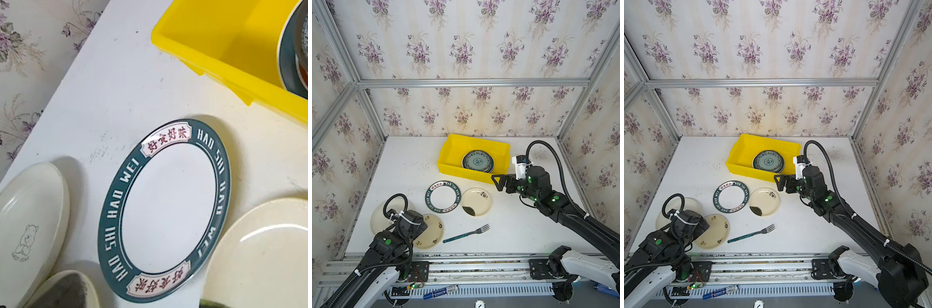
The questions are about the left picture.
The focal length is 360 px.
The camera sees point column 268, row 233 at a depth of 13.0 in.
Of the two, point column 181, row 181 and point column 108, row 155, the one nearest the camera is point column 181, row 181.
Between point column 285, row 3 and point column 228, row 219, the distance is 9.9 in.
The 3D distance between point column 181, row 181 and point column 268, row 233 comes to 4.9 in.
Point column 285, row 3 has a depth from the camera of 16.2 in.
Taking depth into account, point column 229, row 205 and point column 198, row 44 are 7.1 in apart.
